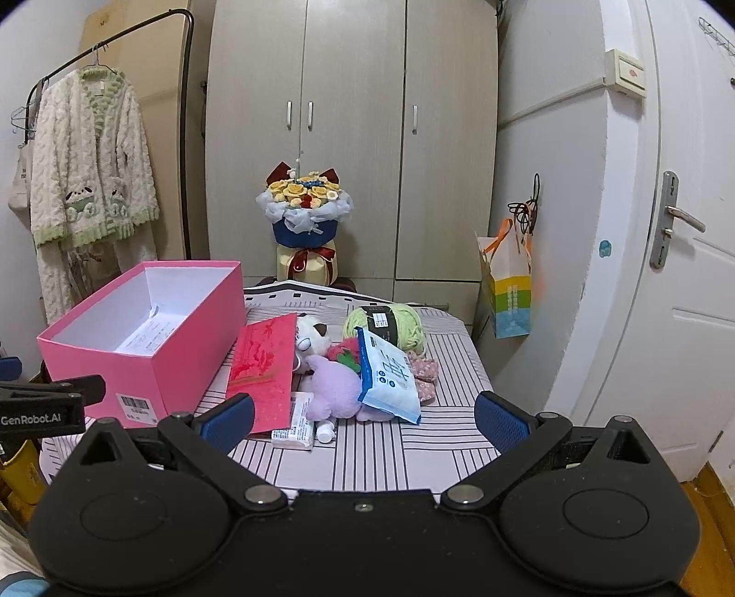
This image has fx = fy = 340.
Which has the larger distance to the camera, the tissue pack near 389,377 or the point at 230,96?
the point at 230,96

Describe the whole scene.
A covered table in a room holds an open box and a pile of mixed items, including soft toys, a skein of yarn and a plastic packet. Tall cupboards stand behind it, with clothes hanging on a rack to the left and a door to the right. Parts of a black gripper with blue pads show at the bottom of the view.

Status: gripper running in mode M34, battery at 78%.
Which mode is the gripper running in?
The gripper is running in mode M34.

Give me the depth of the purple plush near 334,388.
14.3 inches

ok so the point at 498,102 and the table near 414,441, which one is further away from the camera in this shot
the point at 498,102

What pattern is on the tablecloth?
Dark stripes on a light background

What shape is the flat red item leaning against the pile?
The flat red item is rectangular.

